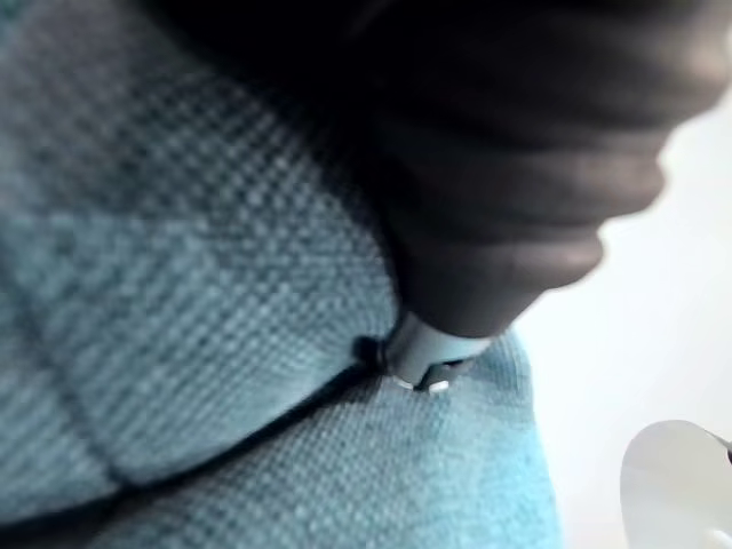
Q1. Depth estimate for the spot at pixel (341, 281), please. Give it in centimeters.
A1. About 7.0 centimeters.

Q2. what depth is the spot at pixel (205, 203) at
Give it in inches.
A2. About 2.2 inches.

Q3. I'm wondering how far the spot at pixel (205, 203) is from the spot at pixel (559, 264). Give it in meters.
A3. About 0.060 meters.

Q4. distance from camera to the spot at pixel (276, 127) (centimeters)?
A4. About 6.2 centimeters.

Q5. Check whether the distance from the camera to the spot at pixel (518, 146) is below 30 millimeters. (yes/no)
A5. No.

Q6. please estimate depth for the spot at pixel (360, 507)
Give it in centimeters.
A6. About 7.3 centimeters.

